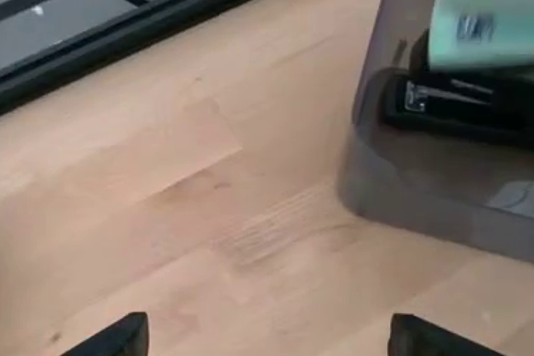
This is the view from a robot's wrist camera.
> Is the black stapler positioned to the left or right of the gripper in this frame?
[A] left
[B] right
[B]
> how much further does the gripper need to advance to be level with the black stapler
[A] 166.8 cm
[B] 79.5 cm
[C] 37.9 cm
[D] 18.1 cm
[D]
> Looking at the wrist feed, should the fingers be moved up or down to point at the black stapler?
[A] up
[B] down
[A]
